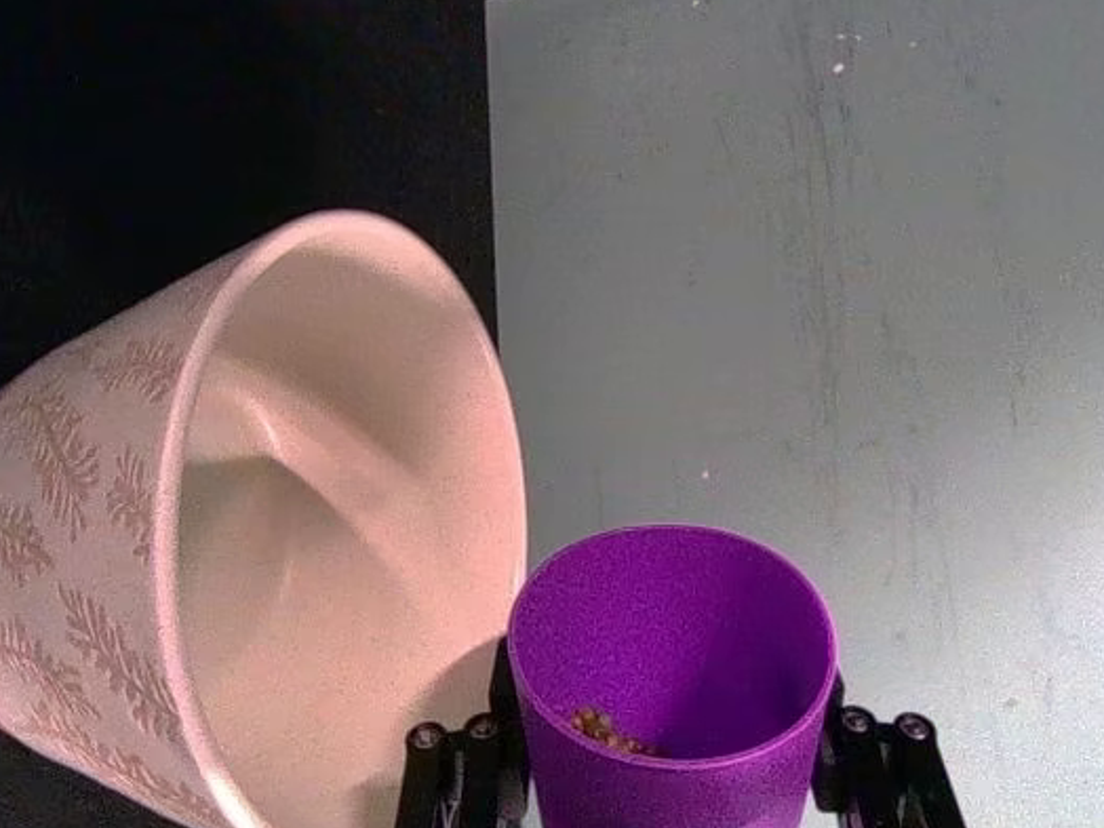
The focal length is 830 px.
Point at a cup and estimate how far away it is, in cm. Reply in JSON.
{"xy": [671, 675], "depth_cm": 15.9}
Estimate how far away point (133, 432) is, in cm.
12.8
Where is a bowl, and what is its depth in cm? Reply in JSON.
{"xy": [79, 485], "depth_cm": 13.2}
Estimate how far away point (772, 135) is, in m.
0.699
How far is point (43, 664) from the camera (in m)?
0.138
